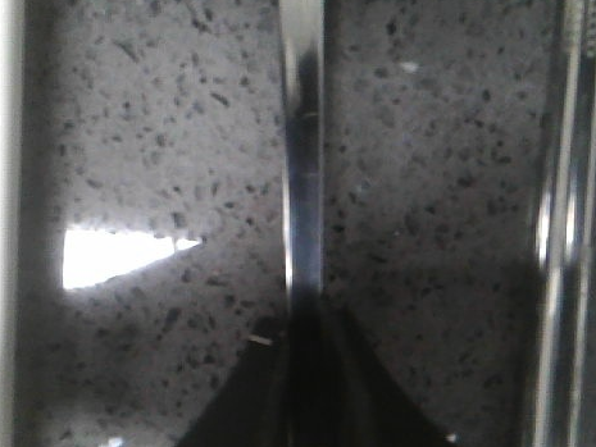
If I'm looking through this camera, how far away is the point at (x=230, y=343)? Roughly is fine.
0.13 meters
What is the Euclidean distance between the point at (x=135, y=172) and the point at (x=21, y=308)? Roughly is fine.
0.03 meters
Report the depth value at the point at (x=456, y=416). Roughly is fine.
0.13 meters
dist the point at (x=551, y=209) to the point at (x=168, y=232)? Roughly is fine.
0.07 meters
How far apart, point to point, are the point at (x=230, y=343) and the point at (x=490, y=199)? Roughly is fine.
0.06 meters
Estimate the camera's range to the point at (x=551, y=209). Roughly is fine.
0.12 meters
What's the distance from my viewpoint to the point at (x=135, y=172)? Roughly is fine.
0.12 meters
